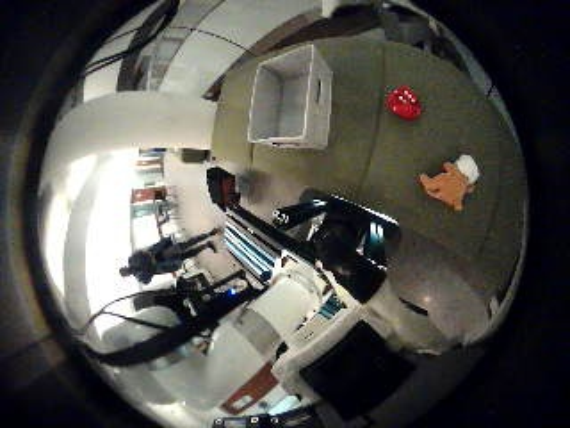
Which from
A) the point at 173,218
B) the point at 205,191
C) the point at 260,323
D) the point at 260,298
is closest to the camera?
the point at 260,323

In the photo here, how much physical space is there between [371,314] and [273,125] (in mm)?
1517

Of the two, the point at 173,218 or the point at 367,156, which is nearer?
the point at 367,156

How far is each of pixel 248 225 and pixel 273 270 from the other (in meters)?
0.139

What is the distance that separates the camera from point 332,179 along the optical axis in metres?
0.473

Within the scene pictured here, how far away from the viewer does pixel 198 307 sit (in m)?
0.899

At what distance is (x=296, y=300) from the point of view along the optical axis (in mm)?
229

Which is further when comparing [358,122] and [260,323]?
[358,122]

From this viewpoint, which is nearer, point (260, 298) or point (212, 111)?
point (260, 298)

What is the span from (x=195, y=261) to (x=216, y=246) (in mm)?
2676

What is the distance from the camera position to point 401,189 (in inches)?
12.98

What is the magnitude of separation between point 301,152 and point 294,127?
0.110 metres

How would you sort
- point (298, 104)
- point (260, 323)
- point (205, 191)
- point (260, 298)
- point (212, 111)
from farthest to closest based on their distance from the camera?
point (205, 191), point (212, 111), point (298, 104), point (260, 298), point (260, 323)

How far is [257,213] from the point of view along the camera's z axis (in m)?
1.493

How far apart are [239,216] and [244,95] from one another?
802 millimetres

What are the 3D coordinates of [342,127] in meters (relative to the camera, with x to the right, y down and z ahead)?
(0.215, -0.295, 0.403)

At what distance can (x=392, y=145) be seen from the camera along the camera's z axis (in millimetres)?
318

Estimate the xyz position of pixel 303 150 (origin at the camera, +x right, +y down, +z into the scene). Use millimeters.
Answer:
(88, -246, 519)

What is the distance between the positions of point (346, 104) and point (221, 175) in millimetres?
1236

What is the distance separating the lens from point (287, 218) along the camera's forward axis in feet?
1.103

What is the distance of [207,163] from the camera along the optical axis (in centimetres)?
218.9

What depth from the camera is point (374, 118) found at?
0.330m

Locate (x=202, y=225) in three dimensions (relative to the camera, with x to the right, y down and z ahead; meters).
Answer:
(-1.883, 0.360, 2.835)
